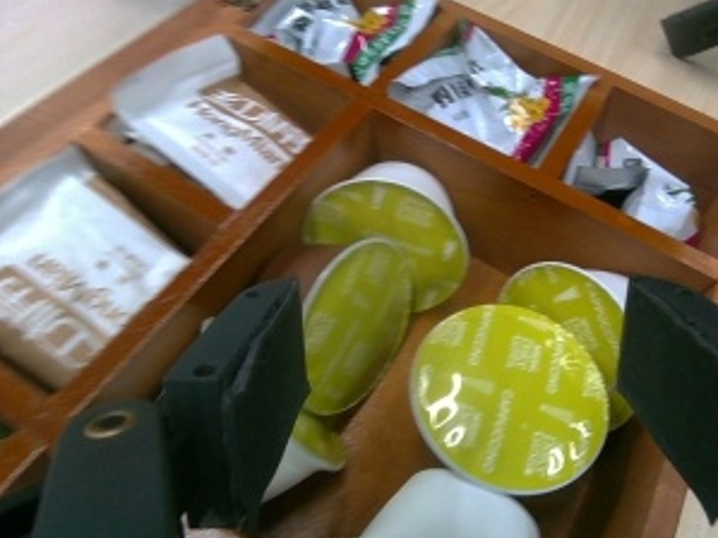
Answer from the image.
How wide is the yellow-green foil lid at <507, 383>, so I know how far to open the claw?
0.053 m or so.
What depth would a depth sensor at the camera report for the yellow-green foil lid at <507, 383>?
Close to 0.140 m.
